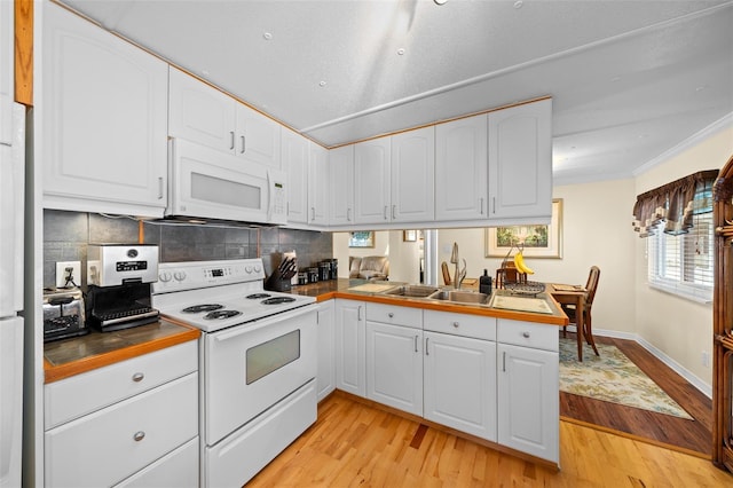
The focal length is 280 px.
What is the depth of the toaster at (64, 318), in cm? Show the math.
Edges: (63, 289), (63, 338)
True span ≈ 21.4 cm
Apparent span = 338 - 289 = 49 px
Distance = focal length × true span / apparent span = 280 × 21.4 / 49 = 122.3 cm
